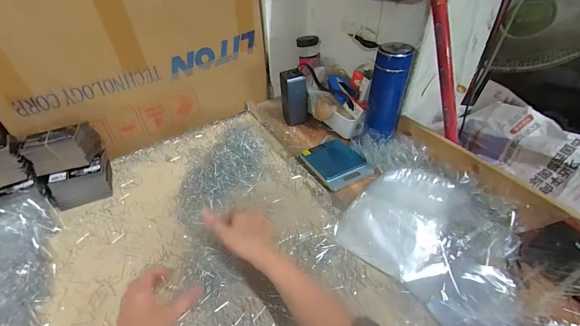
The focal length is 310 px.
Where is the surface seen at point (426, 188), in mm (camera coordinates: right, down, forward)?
(225, 43, 533)

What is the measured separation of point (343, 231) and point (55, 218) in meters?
0.52

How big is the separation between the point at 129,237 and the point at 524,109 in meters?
0.72

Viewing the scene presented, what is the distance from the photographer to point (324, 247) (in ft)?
1.68

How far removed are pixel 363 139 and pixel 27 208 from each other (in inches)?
25.46

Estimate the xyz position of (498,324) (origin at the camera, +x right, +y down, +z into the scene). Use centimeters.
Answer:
(26.5, 20.7, 41.3)

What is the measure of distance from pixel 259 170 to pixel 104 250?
319 mm

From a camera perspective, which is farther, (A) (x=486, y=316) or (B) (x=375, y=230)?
(B) (x=375, y=230)

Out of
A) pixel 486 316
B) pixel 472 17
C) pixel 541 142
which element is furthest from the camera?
pixel 472 17

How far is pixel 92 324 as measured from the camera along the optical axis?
1.368ft

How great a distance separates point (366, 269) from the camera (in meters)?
0.48

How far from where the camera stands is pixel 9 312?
0.39 m

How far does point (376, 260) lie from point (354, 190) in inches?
5.99

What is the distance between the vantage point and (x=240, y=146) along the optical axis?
2.050ft

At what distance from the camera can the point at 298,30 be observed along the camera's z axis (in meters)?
0.77

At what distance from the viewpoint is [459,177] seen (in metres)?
0.56

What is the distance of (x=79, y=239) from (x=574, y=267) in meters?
0.73

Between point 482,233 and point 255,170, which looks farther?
point 255,170

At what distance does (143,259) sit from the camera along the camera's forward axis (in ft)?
1.62

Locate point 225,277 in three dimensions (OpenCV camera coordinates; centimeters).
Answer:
(-9.9, 17.4, 46.1)

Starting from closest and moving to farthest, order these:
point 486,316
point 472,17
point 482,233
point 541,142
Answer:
point 486,316
point 482,233
point 541,142
point 472,17

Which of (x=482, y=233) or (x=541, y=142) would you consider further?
(x=541, y=142)

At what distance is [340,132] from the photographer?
703mm
